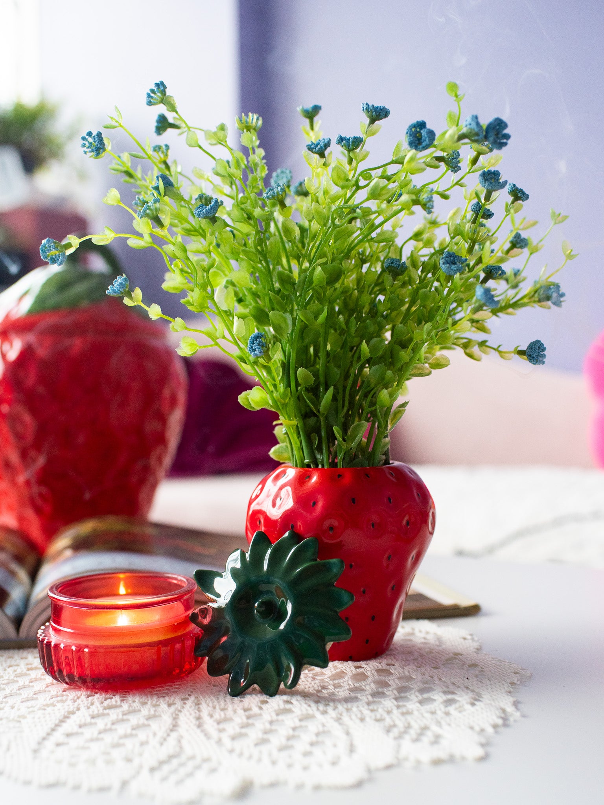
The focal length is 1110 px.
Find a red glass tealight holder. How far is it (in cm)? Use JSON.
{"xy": [120, 629], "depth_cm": 55.4}
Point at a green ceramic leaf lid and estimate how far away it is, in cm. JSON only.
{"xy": [271, 613], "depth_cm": 56.2}
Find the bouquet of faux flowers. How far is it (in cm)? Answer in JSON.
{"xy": [334, 262], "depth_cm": 56.6}
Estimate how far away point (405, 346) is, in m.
0.588
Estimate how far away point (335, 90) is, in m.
0.817
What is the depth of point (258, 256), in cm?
56.5
